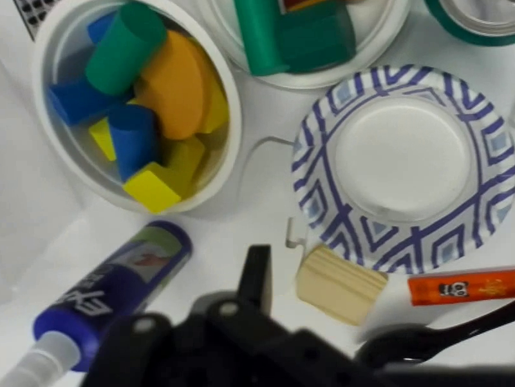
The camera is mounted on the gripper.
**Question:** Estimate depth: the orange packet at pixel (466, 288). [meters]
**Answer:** 0.375 m

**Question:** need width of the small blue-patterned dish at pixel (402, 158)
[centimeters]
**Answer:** 14.3 cm

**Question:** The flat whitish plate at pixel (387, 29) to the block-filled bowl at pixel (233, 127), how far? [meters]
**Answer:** 0.117 m

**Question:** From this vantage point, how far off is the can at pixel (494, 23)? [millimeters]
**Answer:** 194 mm

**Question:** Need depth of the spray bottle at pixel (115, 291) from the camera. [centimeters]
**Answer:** 33.5 cm

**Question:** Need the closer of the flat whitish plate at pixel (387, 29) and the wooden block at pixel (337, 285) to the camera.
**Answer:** The flat whitish plate

